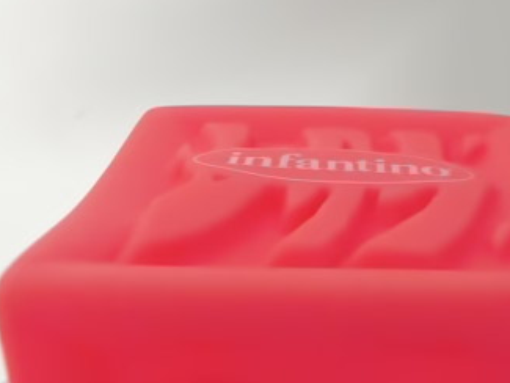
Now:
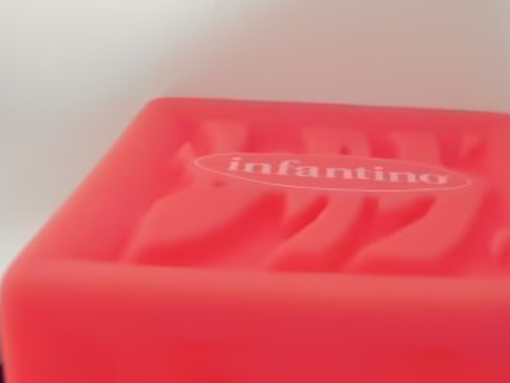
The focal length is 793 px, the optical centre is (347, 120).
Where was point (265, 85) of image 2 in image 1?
[267, 65]
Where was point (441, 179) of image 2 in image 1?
moved
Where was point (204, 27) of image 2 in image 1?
[236, 27]
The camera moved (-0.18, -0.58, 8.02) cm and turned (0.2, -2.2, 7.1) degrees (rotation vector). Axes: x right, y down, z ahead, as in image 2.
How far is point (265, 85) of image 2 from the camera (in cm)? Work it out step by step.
Match in image 1: (267, 65)
Lens distortion: small
With the camera's turn undone = (267, 65) rotated by (-0.2, 2.2, -7.1) degrees = (292, 76)
Disparity in x = 292 − 265 = 27 px
Pixels from centre = 292 − 347 = -55 px
Depth = (focal length × move right − pixels from centre × move ahead) ÷ disparity = (793 × (-0.18) − (-55) × 8.02) ÷ 27 = (-142.74 − (-441.1)) ÷ 27 = 298.36 ÷ 27 = 11.1 cm
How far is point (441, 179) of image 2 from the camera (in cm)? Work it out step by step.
Match in image 1: it moved, so can't triangulate
Estimated depth ≈ 9.0 cm
